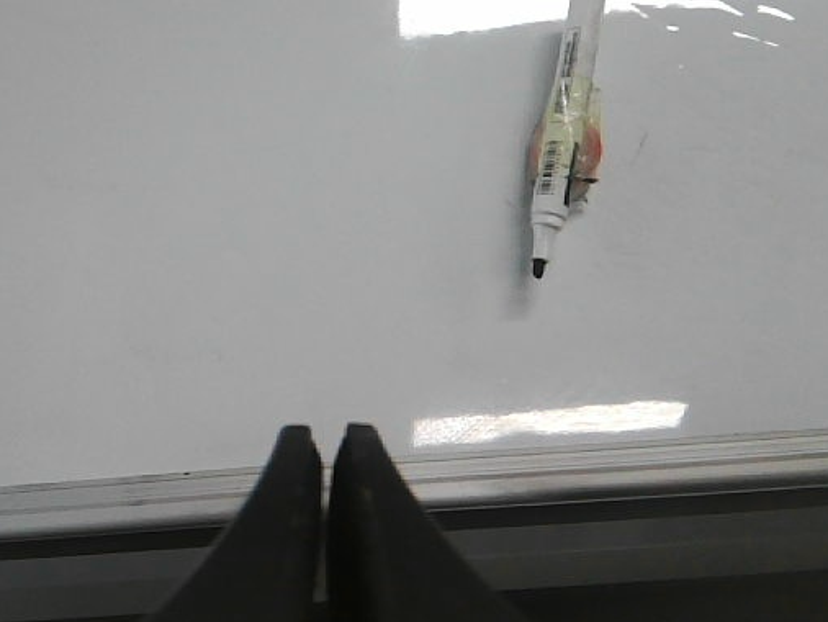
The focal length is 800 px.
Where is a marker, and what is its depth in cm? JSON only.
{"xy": [571, 90], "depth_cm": 33.4}
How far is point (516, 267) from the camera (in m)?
0.341
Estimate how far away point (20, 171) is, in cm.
36.2
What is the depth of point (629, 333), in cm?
33.2
